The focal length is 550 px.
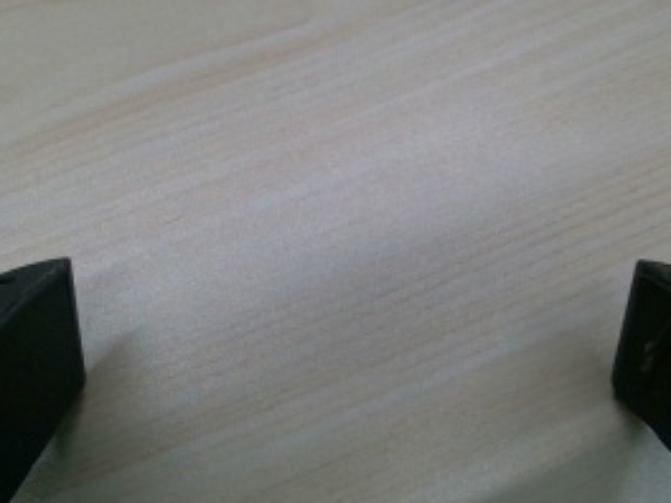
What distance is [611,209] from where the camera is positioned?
12.1cm

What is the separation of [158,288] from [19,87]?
6.5cm

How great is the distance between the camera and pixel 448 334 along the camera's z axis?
0.108 meters

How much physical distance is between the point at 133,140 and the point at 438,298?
0.248ft

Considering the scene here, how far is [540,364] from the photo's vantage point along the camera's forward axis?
107mm

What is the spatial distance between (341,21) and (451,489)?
11.0cm

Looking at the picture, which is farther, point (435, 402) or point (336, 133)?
point (336, 133)

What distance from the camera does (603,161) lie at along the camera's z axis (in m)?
0.126

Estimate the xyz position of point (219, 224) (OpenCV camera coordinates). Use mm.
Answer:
(-24, -6, 115)

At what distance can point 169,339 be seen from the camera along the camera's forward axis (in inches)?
4.11

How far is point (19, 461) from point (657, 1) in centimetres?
17.4

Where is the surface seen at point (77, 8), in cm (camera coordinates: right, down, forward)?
(-6.7, -6.3, 13.9)

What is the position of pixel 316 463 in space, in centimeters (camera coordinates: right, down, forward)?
(-0.3, 3.7, 9.7)

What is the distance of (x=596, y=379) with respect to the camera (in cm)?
10.6

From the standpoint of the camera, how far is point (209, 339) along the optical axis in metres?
0.105

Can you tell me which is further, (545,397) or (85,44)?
(85,44)

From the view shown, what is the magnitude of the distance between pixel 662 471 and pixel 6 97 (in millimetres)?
157

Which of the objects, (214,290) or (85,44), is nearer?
(214,290)

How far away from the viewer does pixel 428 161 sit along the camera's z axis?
12.4 cm

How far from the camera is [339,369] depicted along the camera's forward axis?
0.104 metres
